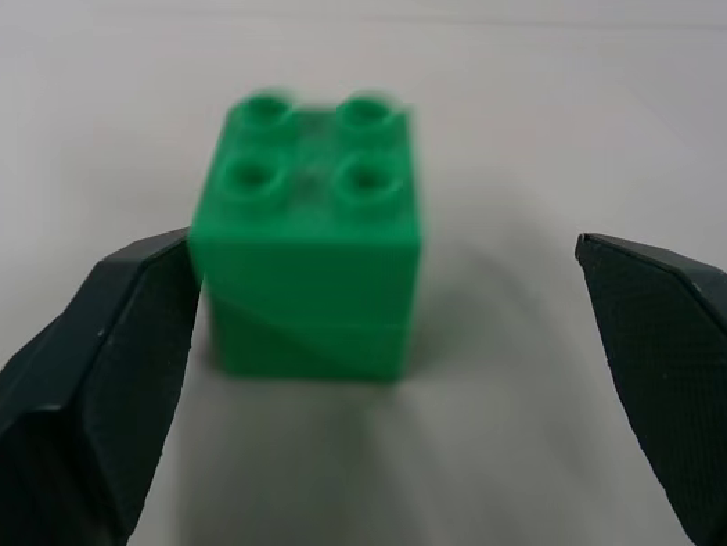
**Question:** Do you know how wide the green cube is? Measure in centimetres. A rough figure will do. Digits only.
**Answer:** 3

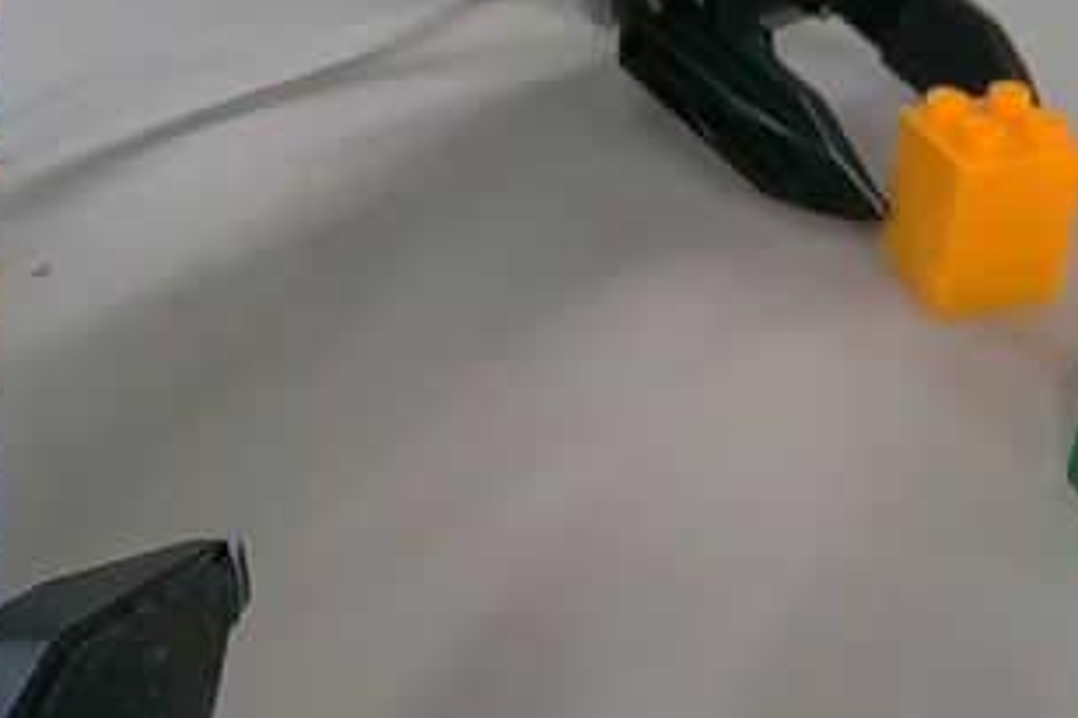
**Question:** Do you know how wide the orange-yellow cube is? Measure in centimetres. A rough figure will do. Digits only.
**Answer:** 4

